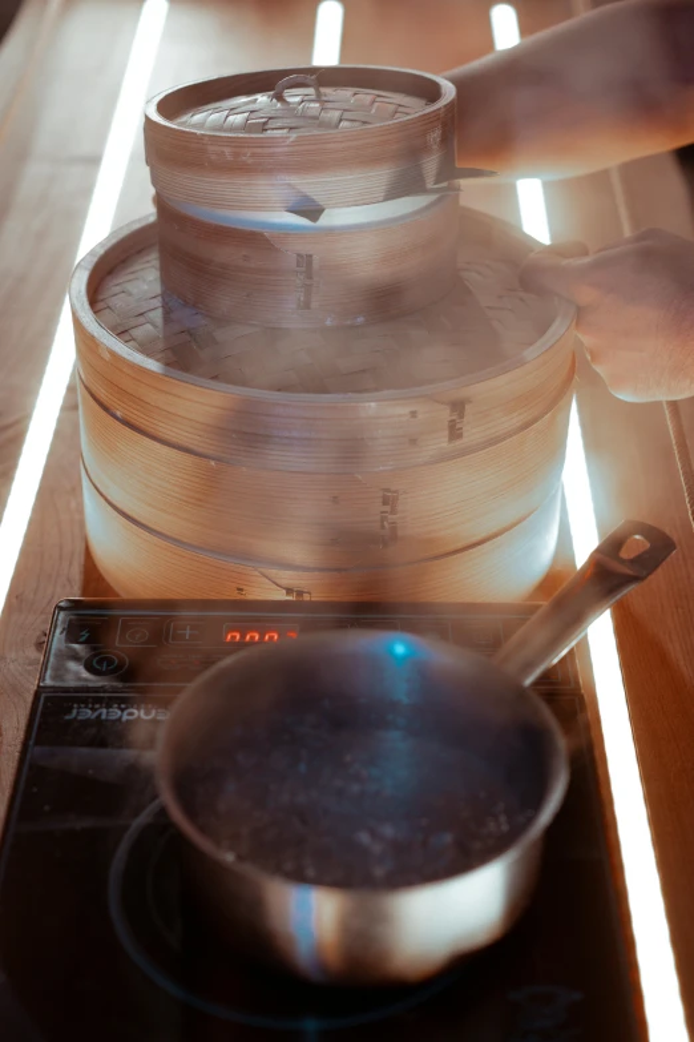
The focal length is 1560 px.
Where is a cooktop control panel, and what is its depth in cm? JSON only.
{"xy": [247, 624], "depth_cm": 83.8}
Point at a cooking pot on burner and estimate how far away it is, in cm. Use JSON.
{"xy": [390, 729], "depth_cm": 73.1}
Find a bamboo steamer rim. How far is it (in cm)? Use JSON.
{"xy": [129, 355], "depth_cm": 81.4}
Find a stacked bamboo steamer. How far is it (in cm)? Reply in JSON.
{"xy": [319, 358], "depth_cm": 83.2}
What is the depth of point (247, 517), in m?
0.827
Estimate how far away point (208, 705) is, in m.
0.716
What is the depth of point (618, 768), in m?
0.843
